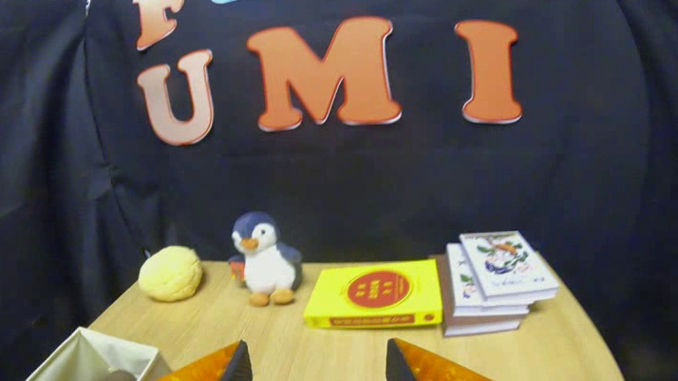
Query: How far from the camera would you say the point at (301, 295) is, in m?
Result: ~0.632 meters
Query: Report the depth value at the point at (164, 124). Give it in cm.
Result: ~86.8 centimeters
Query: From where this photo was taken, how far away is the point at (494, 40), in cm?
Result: ~58.4 centimeters
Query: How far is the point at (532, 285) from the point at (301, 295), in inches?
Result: ~18.5 inches
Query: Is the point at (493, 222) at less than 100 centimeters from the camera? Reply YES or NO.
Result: YES
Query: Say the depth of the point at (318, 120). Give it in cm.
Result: ~75.3 centimeters
